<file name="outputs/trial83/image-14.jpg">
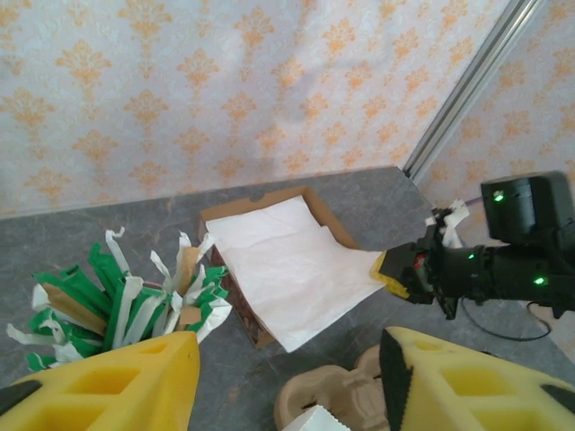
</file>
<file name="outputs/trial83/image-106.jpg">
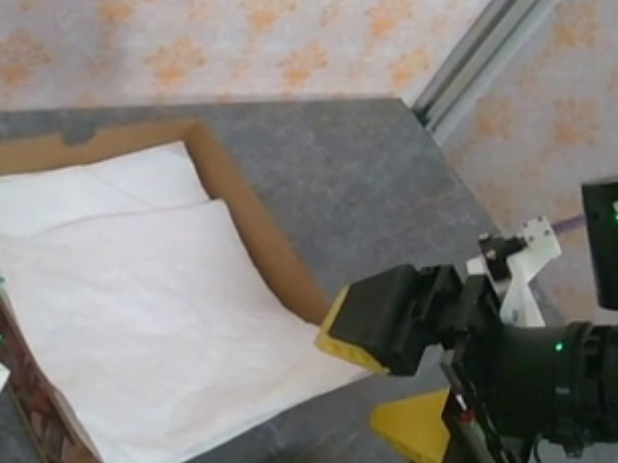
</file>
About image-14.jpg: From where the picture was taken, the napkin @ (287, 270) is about 0.532 metres away.
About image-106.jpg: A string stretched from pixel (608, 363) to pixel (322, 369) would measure 0.166 metres.
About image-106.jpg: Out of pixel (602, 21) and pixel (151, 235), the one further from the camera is pixel (602, 21).
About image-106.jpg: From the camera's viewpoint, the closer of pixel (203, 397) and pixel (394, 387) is pixel (203, 397).
